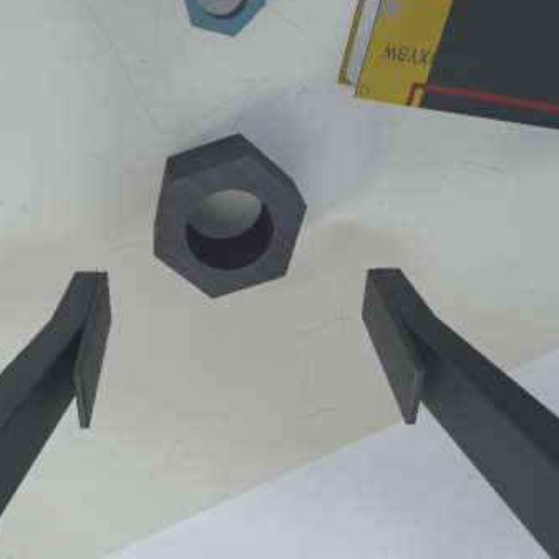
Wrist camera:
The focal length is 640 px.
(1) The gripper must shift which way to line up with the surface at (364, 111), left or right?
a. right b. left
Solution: a
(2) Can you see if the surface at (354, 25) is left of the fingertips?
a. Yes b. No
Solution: b
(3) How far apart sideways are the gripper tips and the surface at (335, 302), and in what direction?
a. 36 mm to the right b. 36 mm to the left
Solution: a
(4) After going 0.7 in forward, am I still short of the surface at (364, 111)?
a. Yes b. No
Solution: a
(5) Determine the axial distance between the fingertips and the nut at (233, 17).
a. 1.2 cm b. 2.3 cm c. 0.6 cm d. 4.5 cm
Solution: b
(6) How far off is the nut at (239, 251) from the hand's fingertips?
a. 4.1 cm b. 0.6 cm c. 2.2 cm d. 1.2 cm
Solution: c
